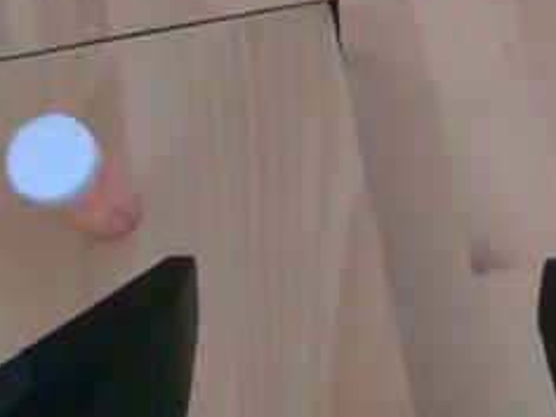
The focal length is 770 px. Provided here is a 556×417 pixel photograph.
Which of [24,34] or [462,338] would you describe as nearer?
[462,338]

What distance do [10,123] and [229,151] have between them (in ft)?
0.282

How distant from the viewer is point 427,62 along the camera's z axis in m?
0.334

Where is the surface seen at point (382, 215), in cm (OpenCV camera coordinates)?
(4.4, 0.3, 31.9)

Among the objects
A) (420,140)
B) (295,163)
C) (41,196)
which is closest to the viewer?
(41,196)

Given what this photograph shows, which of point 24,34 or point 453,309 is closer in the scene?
point 453,309

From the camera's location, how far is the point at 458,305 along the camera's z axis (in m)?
0.307

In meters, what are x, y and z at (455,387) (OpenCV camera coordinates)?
(0.069, 0.069, 0.299)

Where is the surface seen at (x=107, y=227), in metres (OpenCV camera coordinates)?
(-0.059, 0.006, 0.270)

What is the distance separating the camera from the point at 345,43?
1.117 feet

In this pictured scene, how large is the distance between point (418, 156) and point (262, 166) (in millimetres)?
78

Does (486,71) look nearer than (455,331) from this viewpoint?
No

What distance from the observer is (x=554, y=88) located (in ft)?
1.069

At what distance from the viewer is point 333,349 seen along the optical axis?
0.862 feet

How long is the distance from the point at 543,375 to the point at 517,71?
0.424ft

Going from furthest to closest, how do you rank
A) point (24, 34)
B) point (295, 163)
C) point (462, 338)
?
point (24, 34), point (462, 338), point (295, 163)

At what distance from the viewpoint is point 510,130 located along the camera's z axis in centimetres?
32.3

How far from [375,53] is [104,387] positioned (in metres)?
0.288

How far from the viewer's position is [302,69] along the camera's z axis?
29.0 cm

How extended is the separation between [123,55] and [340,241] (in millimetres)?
112

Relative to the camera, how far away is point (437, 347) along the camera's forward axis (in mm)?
303

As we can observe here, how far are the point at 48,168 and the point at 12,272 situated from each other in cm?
7.2

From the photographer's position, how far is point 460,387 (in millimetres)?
298
